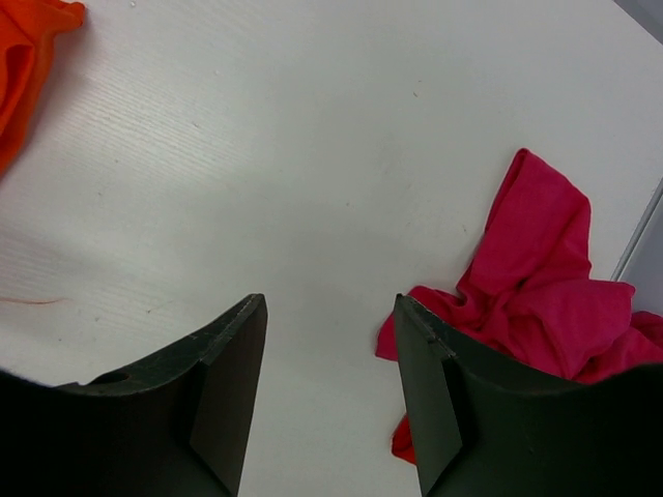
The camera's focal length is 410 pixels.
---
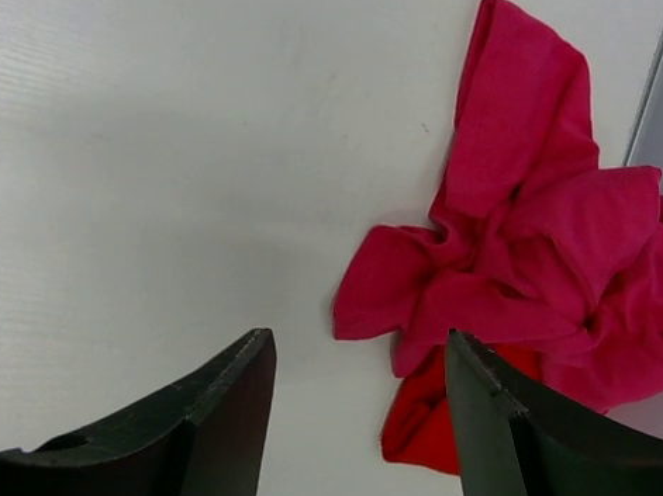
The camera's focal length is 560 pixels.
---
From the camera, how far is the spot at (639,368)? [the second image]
35 cm.
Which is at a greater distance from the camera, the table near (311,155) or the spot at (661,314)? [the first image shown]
The spot at (661,314).
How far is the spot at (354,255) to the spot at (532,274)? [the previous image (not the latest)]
16 cm.
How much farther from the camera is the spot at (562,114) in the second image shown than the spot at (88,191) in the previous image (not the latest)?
8 cm.
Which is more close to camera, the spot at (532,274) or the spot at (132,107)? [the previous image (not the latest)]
The spot at (132,107).
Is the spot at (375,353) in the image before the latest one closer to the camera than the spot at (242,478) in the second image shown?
Nope.
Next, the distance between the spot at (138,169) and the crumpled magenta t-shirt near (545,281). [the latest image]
22 cm.
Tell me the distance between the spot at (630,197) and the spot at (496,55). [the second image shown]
11 cm.
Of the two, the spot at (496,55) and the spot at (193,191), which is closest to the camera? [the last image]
The spot at (193,191).
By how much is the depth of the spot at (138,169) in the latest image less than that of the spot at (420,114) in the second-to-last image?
7 cm.
